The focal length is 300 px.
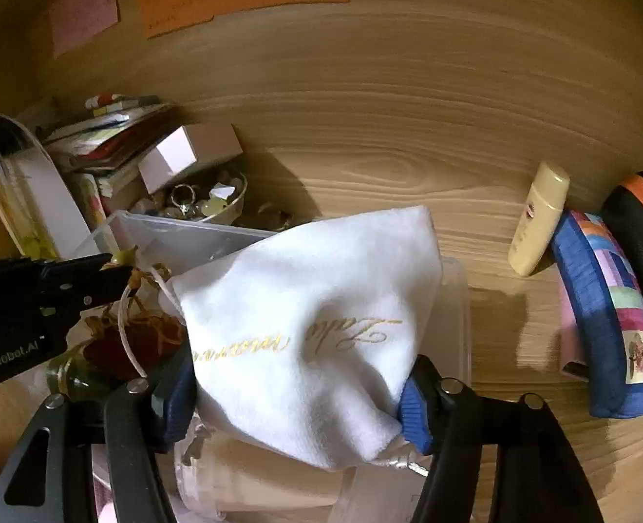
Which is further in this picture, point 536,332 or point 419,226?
point 536,332

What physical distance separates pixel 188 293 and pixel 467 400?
9.7cm

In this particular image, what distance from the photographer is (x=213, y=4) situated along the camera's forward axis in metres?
0.177

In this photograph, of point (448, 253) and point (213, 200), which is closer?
point (213, 200)

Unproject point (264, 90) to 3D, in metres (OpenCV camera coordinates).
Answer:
(-0.048, -0.151, 0.232)

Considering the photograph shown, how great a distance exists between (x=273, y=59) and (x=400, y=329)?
0.773 ft

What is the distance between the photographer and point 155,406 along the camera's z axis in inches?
2.53

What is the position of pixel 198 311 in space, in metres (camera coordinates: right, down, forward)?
(-0.040, 0.017, 0.093)

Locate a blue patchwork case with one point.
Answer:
(609, 308)

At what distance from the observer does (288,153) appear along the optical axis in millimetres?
270

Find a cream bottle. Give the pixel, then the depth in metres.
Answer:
(538, 220), 0.197 metres

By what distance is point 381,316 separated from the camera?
0.281 feet

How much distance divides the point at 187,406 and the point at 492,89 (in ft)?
0.902

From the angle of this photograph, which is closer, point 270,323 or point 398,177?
point 270,323

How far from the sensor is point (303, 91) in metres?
0.227

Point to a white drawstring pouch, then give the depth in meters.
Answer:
(311, 288), 0.088 meters

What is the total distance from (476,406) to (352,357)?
0.129ft

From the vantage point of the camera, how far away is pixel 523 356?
0.180 meters

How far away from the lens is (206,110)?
254 mm

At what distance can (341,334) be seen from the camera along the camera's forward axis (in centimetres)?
8.6
